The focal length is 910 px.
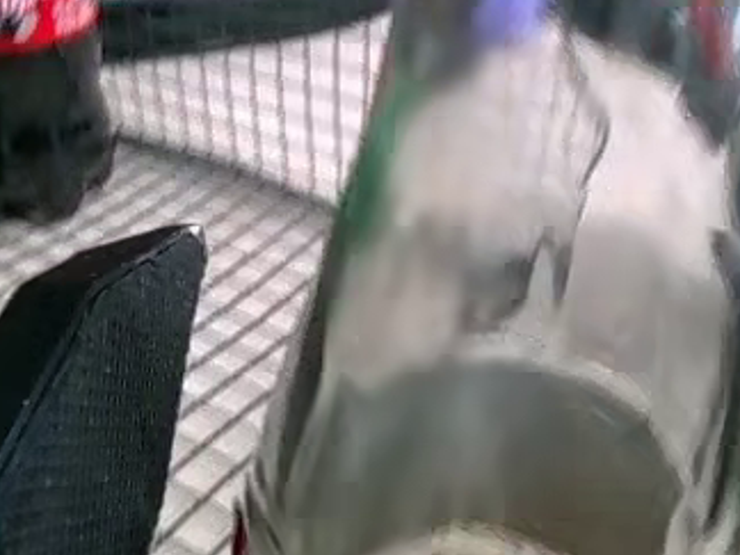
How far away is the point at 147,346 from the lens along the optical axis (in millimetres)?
87

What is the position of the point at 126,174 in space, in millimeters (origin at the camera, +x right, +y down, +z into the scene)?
(-100, -43, 376)

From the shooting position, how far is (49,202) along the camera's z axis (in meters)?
0.341

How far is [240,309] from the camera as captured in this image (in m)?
0.295

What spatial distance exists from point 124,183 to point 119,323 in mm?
301

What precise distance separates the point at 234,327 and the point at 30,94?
0.377 ft

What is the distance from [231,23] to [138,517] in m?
0.455

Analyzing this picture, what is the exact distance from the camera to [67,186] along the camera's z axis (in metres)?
0.344

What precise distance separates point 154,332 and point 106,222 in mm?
266

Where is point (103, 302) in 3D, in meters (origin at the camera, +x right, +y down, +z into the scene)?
(-0.022, 0.002, 0.077)

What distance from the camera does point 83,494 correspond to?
7.2 cm

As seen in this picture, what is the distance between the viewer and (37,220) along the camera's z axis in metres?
0.340

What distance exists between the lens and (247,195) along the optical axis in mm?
361

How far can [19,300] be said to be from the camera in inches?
3.07

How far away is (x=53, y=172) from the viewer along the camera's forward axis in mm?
338

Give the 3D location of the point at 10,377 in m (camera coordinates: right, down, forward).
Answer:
(-0.026, 0.007, 0.068)
